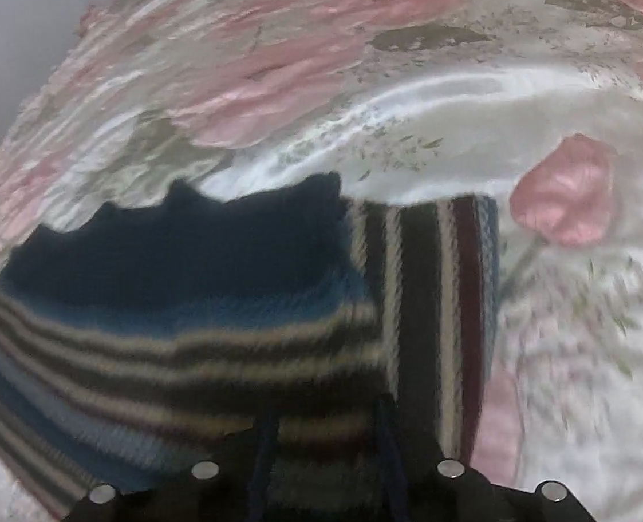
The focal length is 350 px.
[INFO] distance camera to the bedspread seen at column 612, row 380: 109mm
[INFO] the spot at column 198, row 28 to the spot at column 607, row 466 dist: 736mm
[INFO] the spot at column 609, row 437 depth (from camera): 98mm
[INFO] pixel of the sweater: column 189, row 325
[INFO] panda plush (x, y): Not in this picture
